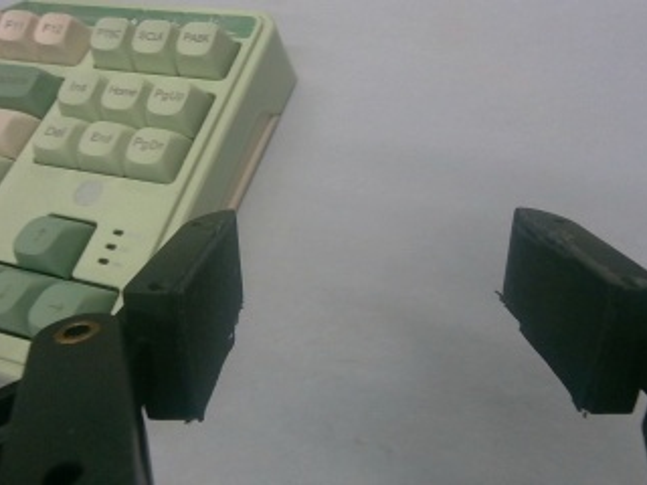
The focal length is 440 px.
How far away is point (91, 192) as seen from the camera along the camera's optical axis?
147 millimetres

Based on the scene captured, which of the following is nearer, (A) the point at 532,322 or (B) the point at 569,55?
(A) the point at 532,322

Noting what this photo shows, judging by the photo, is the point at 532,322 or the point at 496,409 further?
the point at 496,409

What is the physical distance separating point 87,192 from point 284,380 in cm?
8.8

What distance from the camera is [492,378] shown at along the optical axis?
0.409ft

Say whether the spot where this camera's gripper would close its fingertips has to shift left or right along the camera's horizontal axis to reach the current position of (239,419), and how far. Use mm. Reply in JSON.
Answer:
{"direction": "left", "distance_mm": 39}

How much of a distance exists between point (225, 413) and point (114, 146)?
9.2 centimetres

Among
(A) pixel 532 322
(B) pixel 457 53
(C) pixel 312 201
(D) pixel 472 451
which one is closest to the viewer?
(A) pixel 532 322

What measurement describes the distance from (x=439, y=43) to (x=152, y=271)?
0.576 feet

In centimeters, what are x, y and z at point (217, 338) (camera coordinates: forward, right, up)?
(8.5, -2.0, -1.8)

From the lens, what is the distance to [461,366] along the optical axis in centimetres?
12.8

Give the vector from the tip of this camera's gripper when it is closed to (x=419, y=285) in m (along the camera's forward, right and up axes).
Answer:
(0.030, 0.017, -0.008)

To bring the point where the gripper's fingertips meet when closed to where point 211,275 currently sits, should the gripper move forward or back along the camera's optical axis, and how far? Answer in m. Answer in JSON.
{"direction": "back", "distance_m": 0.029}

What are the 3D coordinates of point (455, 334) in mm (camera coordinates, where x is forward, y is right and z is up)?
(133, 41, -28)

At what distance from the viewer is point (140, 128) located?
15.3cm

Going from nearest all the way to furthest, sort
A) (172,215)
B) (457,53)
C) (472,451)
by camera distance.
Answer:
1. (472,451)
2. (172,215)
3. (457,53)

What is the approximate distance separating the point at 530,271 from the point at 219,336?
65 millimetres

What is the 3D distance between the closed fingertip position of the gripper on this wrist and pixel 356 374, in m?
0.039

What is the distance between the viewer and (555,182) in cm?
15.2

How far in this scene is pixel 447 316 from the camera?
0.445 feet

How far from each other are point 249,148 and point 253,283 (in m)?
0.053

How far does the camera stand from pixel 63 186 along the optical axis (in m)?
0.149

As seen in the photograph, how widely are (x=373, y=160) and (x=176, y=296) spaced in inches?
4.58

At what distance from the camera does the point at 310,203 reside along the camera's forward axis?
16.5 cm

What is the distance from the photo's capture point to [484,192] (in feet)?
0.509

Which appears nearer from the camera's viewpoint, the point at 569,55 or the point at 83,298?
the point at 83,298

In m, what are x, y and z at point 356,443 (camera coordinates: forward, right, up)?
(0.123, 0.009, -0.056)
